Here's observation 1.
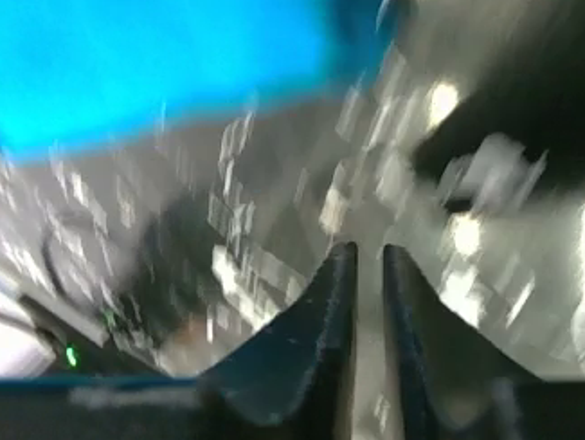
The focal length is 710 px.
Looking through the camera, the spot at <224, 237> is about twenty-three centimetres away.
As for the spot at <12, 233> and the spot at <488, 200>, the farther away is the spot at <12, 233>.
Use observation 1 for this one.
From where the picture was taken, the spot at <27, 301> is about sixty-six centimetres away.
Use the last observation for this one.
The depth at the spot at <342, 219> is seventeen centimetres.
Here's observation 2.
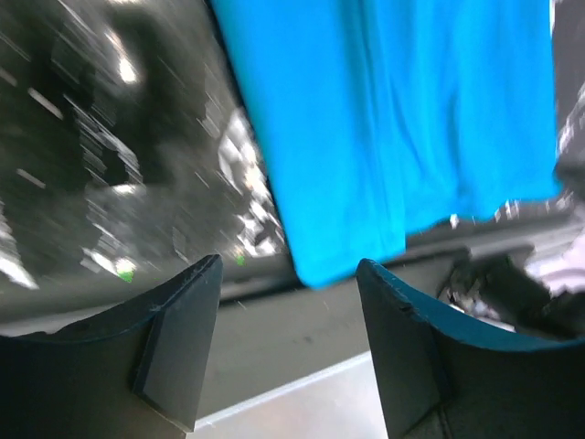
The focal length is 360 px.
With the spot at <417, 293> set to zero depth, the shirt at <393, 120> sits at eleven centimetres.
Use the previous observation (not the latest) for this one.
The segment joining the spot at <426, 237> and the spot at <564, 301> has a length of three centimetres.
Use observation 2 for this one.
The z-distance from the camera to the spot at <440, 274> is thirty-eight centimetres.
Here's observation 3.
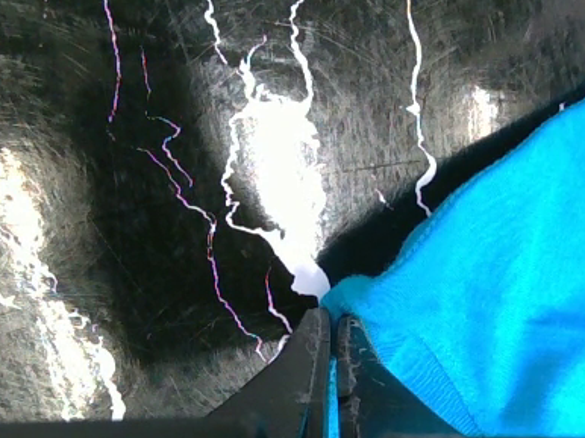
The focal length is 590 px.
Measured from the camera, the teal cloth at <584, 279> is seventeen centimetres away.
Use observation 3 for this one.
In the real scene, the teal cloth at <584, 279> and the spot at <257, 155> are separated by ten centimetres, point to point.
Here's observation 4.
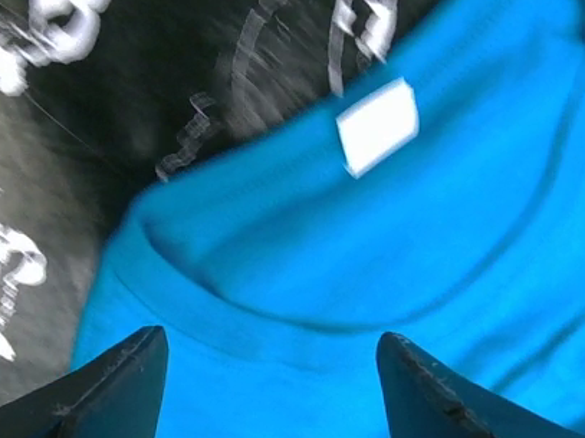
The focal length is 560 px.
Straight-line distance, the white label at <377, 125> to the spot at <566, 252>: eleven centimetres.
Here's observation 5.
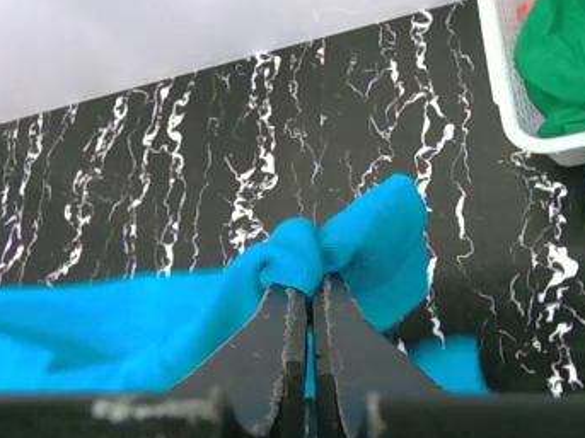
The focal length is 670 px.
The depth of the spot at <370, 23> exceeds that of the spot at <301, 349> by seventy-four centimetres.
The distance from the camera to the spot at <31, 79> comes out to ninety-eight centimetres.
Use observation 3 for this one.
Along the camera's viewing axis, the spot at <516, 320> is sixteen centimetres out.
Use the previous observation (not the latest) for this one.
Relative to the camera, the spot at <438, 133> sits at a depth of twenty centimetres.
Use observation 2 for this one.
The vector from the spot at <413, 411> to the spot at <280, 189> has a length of fourteen centimetres.
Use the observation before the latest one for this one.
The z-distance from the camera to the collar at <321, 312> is twenty-one centimetres.
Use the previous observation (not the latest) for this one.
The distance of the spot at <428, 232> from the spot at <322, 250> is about four centimetres.
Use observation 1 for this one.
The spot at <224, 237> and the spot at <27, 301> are forty-eight centimetres apart.
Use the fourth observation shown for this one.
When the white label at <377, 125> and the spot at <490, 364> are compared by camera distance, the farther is the spot at <490, 364>.
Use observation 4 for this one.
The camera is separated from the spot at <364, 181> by twenty centimetres.
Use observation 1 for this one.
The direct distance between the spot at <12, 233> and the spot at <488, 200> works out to forty-two centimetres.
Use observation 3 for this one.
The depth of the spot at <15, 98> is twelve centimetres.
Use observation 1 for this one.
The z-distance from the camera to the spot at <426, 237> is fifteen centimetres.
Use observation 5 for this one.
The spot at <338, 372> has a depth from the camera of nine centimetres.
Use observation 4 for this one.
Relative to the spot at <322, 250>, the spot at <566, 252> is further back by four centimetres.
